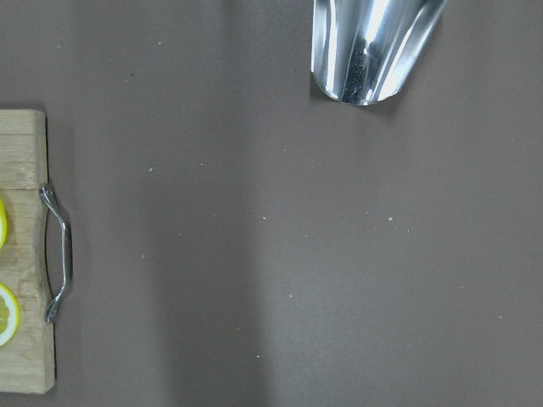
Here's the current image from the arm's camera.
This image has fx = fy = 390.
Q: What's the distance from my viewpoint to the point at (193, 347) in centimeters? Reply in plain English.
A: Looking through the camera, the point at (193, 347) is about 34.0 centimeters away.
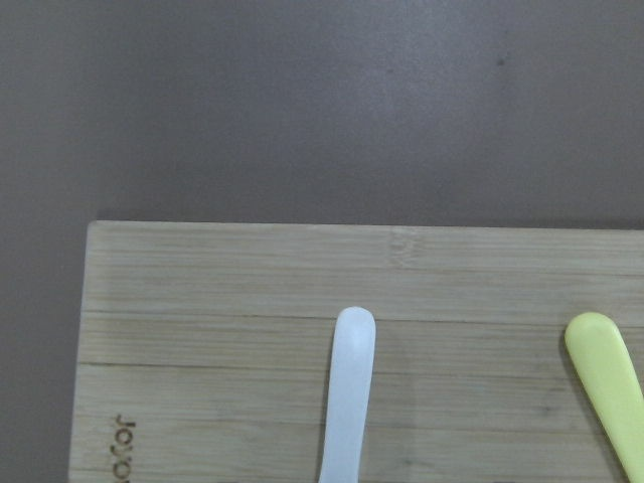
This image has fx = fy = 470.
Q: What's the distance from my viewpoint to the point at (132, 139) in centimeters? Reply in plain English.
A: Looking through the camera, the point at (132, 139) is about 23.1 centimeters away.
